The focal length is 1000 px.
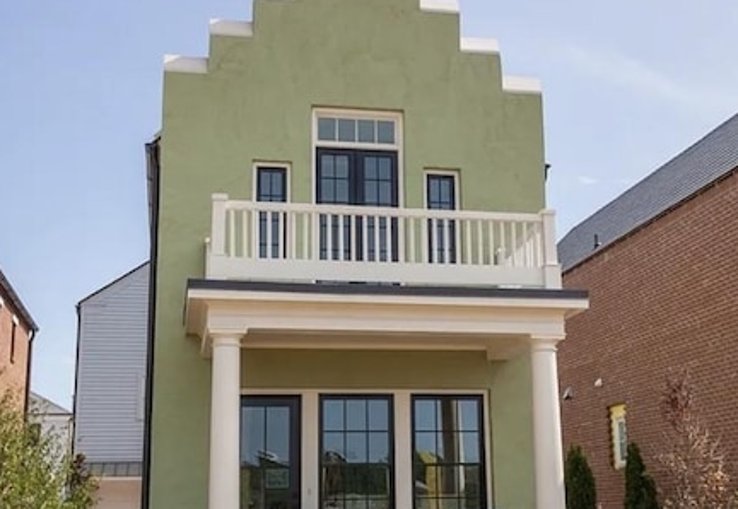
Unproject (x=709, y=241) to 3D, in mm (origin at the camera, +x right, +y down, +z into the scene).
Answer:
(5460, -205, 16206)

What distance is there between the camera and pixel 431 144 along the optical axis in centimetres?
1461

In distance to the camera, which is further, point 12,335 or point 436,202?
point 12,335

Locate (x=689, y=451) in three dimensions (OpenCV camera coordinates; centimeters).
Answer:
(329, 203, 1035)

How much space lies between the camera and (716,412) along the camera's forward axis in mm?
15709

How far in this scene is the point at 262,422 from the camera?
1345 cm

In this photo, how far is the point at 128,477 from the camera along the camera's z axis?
25.7 meters

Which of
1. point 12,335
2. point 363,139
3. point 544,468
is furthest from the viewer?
point 12,335

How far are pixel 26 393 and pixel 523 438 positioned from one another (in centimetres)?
1640

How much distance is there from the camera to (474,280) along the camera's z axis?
1272 centimetres

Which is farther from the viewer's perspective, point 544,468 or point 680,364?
point 680,364

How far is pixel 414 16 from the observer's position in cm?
1485

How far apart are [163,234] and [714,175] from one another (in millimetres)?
9454

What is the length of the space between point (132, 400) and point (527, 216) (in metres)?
16.8

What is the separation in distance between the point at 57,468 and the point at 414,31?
7940mm

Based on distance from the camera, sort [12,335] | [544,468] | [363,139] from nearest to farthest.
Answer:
[544,468], [363,139], [12,335]

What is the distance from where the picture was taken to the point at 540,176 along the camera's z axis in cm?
1470

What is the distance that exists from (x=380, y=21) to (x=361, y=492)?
22.1 ft

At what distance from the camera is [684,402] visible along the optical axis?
1050cm

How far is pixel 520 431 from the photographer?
550 inches

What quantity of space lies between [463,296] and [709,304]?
232 inches

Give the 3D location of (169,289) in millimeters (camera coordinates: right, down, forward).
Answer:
(-2693, 473, 13510)
